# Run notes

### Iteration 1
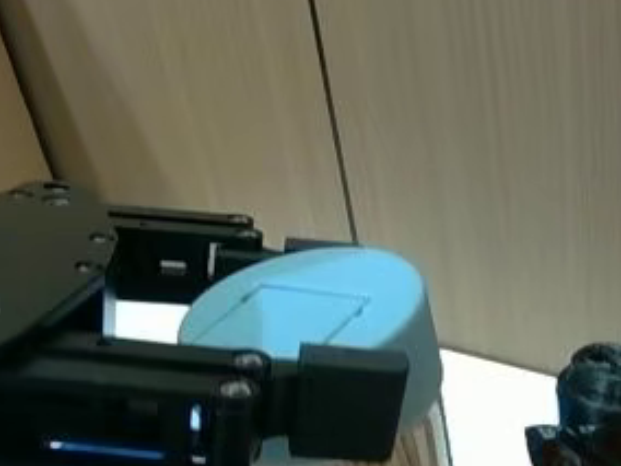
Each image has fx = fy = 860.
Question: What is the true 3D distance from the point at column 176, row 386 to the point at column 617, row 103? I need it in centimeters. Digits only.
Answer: 42.0

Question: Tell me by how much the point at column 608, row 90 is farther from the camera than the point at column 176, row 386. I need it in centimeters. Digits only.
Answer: 36.4


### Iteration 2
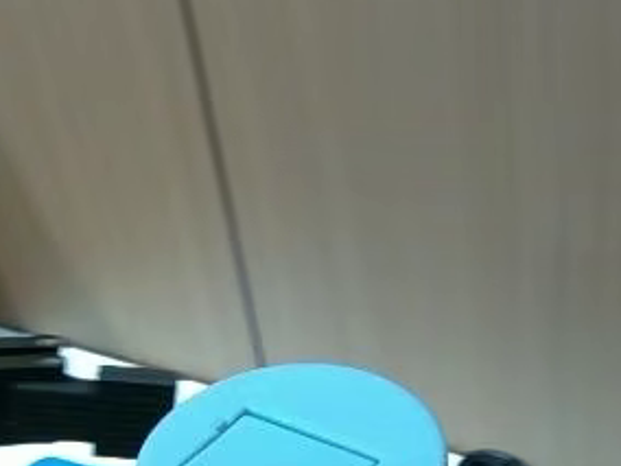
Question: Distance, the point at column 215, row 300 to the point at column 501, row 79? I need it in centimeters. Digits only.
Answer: 29.8


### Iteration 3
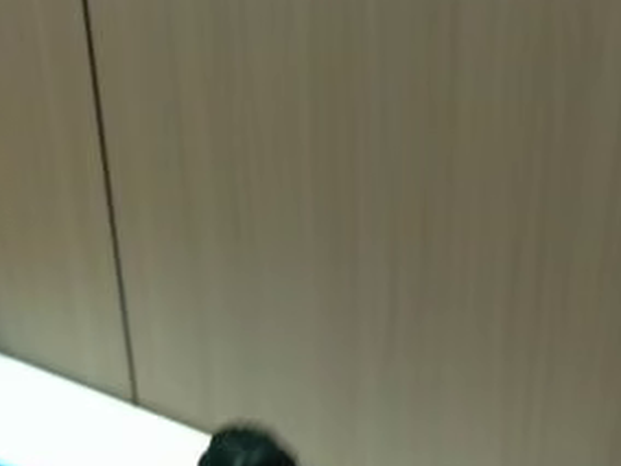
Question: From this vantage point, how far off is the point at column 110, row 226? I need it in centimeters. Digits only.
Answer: 65.1

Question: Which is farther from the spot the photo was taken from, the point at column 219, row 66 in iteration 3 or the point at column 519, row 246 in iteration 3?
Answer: point at column 219, row 66 in iteration 3

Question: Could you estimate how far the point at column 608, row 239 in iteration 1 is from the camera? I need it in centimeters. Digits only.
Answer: 52.8

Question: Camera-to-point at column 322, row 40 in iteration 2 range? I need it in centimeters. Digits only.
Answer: 51.5

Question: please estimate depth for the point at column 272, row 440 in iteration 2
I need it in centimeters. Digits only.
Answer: 12.0

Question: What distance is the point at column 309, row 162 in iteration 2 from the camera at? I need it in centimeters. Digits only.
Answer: 55.5

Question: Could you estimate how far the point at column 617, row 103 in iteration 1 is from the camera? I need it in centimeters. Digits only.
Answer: 49.0

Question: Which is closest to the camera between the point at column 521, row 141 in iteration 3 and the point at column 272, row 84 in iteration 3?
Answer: point at column 521, row 141 in iteration 3

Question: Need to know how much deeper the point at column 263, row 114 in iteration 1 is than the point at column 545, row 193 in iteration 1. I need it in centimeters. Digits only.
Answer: 13.7

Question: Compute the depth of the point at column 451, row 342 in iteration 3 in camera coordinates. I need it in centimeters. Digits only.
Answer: 49.3

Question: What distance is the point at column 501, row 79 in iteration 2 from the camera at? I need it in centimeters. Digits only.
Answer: 45.7

